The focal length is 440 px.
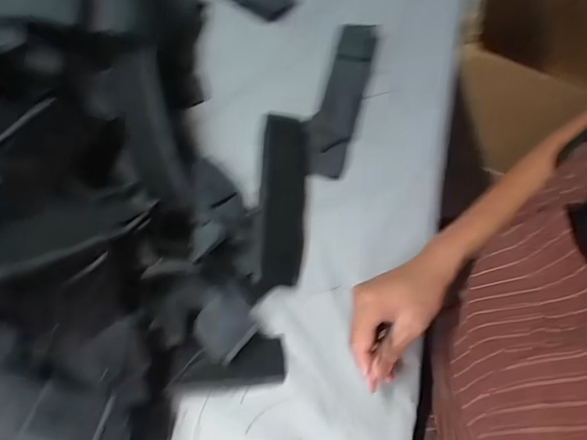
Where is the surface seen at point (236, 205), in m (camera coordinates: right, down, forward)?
(-0.059, -0.015, 0.449)

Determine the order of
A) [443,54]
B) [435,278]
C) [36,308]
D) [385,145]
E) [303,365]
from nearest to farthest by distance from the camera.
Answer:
[36,308]
[435,278]
[303,365]
[385,145]
[443,54]

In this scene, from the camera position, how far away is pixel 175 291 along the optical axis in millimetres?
410

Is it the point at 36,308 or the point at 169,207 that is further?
the point at 169,207

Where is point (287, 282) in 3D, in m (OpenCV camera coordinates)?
(-0.006, 0.063, 0.440)

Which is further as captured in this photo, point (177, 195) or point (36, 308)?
point (177, 195)

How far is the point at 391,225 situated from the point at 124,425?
30.8 centimetres

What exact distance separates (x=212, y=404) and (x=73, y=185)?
238 mm

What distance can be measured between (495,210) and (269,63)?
30.1cm

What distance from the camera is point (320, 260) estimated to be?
0.446 m

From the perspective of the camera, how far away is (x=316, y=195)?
1.513 feet

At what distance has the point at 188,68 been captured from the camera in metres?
0.505

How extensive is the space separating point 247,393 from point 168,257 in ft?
0.494

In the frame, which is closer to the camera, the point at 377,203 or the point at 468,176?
the point at 377,203

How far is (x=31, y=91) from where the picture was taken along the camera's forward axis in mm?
389

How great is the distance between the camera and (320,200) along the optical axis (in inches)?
18.10

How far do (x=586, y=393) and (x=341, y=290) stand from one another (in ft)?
0.815

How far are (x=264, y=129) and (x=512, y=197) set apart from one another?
0.253 metres

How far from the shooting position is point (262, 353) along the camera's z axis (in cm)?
42.1

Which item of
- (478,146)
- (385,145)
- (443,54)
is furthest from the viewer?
(478,146)

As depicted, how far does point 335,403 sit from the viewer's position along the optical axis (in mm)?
414

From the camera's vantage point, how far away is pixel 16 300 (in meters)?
0.319

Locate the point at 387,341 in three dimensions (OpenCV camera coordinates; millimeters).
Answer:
(82, 105, 377)
